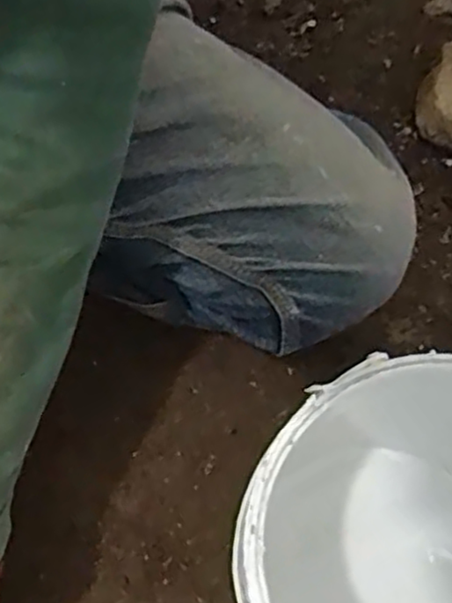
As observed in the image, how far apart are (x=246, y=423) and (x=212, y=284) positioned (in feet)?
0.422

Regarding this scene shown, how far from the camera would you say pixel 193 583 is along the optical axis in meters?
0.468

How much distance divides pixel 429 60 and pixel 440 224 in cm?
15.8

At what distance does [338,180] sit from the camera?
436 mm

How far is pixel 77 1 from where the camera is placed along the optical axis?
281 millimetres

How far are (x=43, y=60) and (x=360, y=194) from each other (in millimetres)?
216

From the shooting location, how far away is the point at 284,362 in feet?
1.766

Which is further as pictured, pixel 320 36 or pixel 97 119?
pixel 320 36

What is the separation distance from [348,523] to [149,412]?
0.529ft

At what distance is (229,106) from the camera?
42.9 cm

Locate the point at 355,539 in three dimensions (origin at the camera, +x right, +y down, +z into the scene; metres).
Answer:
(0.087, 0.163, 0.477)

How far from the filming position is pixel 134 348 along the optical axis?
53.5cm

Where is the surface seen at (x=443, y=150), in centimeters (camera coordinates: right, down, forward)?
(17.5, -12.0, 61.3)

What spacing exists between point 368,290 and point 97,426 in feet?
0.713

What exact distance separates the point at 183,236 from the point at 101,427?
0.173 metres

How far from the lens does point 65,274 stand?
349mm

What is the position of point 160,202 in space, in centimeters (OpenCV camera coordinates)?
(-4.0, -5.7, 42.0)

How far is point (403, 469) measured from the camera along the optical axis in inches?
19.21

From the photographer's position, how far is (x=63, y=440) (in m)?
0.502
